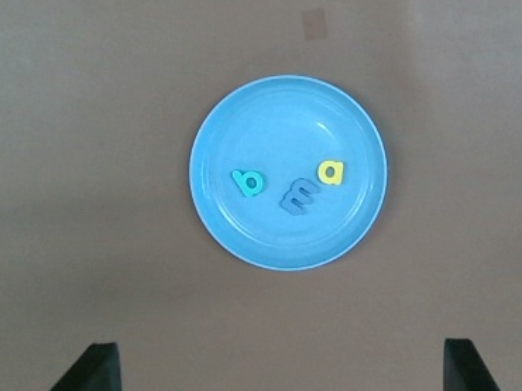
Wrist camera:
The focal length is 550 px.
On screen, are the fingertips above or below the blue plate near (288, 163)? below
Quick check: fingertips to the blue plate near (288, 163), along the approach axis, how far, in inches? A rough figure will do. 16 in
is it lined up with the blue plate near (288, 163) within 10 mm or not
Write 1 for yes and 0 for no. 0
